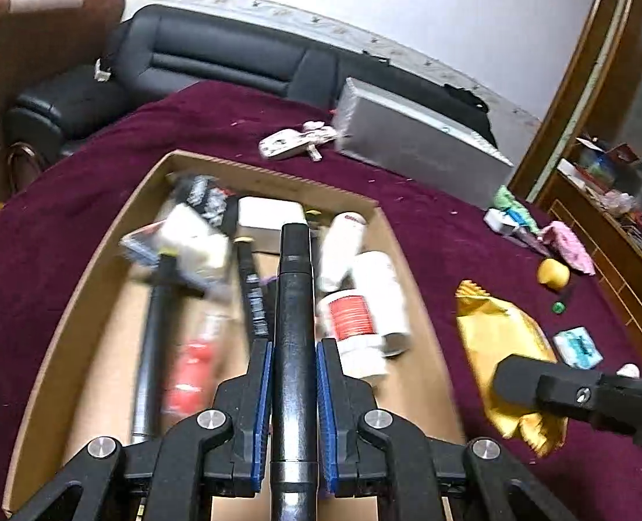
### Which is more close to camera, the spot at pixel (522, 121) or the spot at pixel (350, 207)?
spot at pixel (350, 207)

### From this vantage point, how far off is the open cardboard box located at (91, 269)? Answer in millimetres. Leave out the unit.
155

### distance camera the black sofa located at (230, 54)
Answer in millimetres. Leave out the unit.
1225

